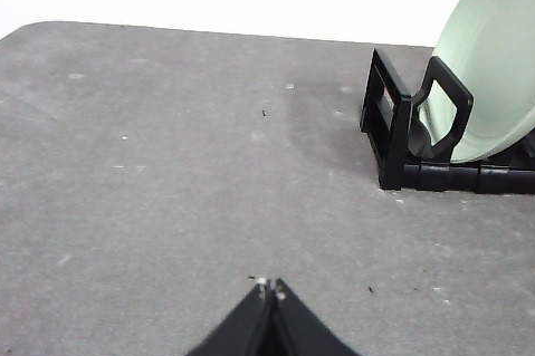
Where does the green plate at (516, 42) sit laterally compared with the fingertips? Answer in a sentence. My estimate is 201 mm right.
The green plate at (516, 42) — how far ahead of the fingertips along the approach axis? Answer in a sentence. I'd say 321 mm.
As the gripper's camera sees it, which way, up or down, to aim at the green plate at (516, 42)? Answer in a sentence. It has to go up to point at the green plate at (516, 42).
